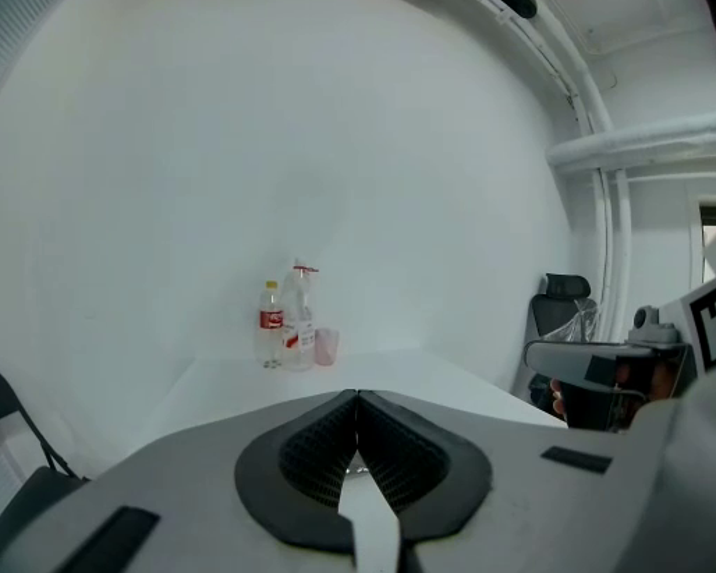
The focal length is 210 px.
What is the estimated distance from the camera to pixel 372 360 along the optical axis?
0.669 meters

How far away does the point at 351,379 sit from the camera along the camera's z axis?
534 millimetres

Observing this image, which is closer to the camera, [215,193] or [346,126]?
[215,193]

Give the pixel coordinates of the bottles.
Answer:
[284,325]

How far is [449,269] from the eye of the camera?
818 mm

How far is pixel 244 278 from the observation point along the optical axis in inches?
21.29

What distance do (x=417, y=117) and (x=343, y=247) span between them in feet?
2.039

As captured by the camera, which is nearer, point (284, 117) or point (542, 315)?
point (284, 117)

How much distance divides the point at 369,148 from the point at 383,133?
0.310 ft

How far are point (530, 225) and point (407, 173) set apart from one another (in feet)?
3.176

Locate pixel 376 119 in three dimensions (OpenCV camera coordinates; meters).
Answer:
(0.068, -0.594, 0.630)

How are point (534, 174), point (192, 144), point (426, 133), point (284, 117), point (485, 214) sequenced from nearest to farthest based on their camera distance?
point (192, 144), point (284, 117), point (426, 133), point (485, 214), point (534, 174)

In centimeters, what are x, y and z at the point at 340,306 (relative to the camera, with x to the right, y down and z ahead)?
(-5.5, 6.2, 65.7)

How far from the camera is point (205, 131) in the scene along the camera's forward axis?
443 mm

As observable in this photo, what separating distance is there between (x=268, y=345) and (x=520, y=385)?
5.296ft

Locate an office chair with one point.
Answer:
[560,311]

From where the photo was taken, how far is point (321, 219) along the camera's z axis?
1.976 feet

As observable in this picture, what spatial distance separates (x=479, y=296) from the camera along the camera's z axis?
91.9cm

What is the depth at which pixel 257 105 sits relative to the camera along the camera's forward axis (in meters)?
0.486
